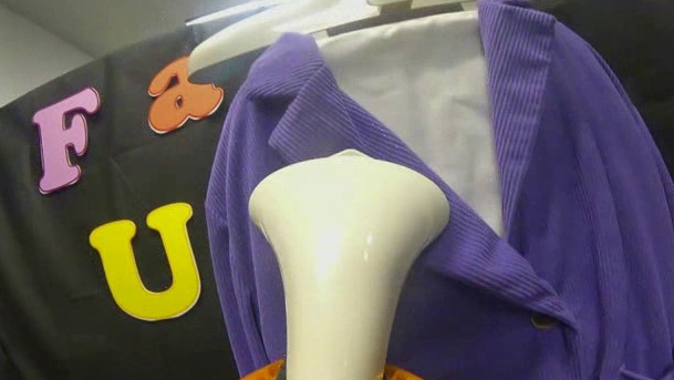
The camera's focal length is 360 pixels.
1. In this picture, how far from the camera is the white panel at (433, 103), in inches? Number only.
8.2
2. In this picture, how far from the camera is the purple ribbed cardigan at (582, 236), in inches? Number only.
7.2
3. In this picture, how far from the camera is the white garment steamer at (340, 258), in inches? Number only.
4.9
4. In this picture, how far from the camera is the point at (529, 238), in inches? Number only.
7.4
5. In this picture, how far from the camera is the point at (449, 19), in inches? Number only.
8.3
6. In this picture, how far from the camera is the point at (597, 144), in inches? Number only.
7.0
